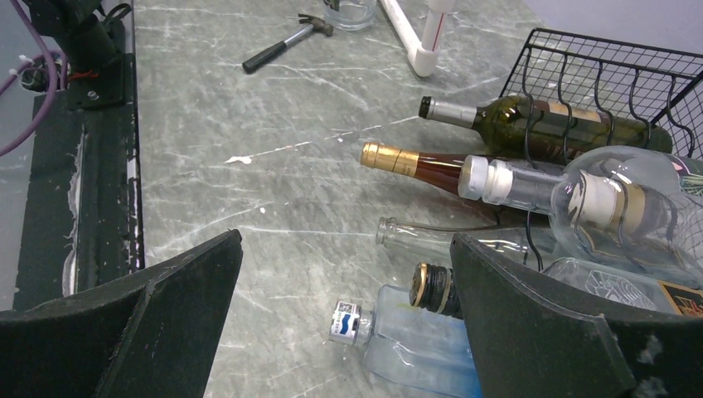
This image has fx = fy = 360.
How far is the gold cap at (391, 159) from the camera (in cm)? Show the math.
Real size ≈ 6.2 cm
Edge pixels: (361, 152), (416, 165)
Size in the image = √((416 − 361)² + (165 − 152)²) = 57 px
Depth = focal length × real size / size in the image = 360 × 6.2 / 57 = 39.2 cm
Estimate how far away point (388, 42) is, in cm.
60.7
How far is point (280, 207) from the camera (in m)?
0.428
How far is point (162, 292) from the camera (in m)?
0.093
